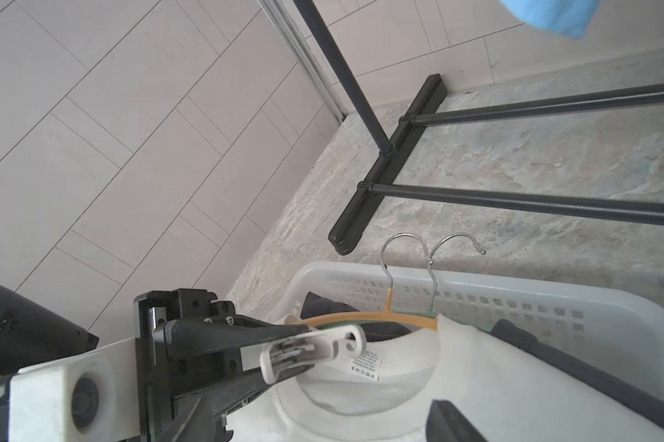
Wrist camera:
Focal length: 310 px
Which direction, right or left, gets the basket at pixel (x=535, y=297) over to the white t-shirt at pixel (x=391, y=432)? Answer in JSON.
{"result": "left"}
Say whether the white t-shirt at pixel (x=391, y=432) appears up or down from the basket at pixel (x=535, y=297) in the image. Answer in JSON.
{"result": "down"}
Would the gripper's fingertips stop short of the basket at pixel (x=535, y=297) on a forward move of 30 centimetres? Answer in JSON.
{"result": false}
